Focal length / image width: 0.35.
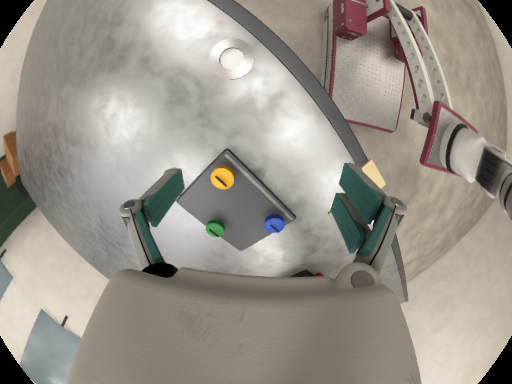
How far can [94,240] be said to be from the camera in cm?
64.7

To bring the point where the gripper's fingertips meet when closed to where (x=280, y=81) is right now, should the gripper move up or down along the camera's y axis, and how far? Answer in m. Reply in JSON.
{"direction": "up", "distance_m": 0.213}

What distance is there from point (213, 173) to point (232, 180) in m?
0.044

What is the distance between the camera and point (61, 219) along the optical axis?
2.000 ft

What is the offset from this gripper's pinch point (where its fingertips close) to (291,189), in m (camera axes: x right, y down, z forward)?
(0.085, 0.001, 0.302)

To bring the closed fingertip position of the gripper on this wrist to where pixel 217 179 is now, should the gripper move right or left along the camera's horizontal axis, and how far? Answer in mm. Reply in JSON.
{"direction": "left", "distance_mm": 85}

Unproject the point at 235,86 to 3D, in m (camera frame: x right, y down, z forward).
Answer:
(-0.041, -0.213, 0.311)

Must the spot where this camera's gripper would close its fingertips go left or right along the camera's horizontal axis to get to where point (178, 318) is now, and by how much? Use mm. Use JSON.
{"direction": "left", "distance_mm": 19}

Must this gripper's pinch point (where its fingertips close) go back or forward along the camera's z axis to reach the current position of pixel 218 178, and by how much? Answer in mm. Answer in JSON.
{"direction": "forward", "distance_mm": 236}

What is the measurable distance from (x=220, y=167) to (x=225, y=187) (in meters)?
0.047

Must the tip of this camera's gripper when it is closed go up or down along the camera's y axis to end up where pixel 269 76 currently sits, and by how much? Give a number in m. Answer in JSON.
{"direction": "up", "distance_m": 0.222}

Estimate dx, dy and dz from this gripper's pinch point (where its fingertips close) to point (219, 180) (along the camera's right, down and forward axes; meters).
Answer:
(-0.080, -0.017, 0.238)

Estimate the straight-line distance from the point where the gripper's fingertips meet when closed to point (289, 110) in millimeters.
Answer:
267

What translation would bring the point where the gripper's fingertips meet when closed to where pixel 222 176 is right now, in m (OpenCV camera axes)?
(-0.075, -0.026, 0.241)

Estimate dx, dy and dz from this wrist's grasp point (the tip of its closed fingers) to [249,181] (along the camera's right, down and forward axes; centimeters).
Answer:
(-1.8, -1.8, 27.9)

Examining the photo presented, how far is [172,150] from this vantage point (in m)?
0.389

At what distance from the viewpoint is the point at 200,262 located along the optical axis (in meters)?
0.617

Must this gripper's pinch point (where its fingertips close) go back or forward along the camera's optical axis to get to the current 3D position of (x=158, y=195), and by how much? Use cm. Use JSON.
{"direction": "back", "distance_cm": 3.3}

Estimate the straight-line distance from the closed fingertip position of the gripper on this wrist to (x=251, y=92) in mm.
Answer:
269

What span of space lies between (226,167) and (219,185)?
0.043m
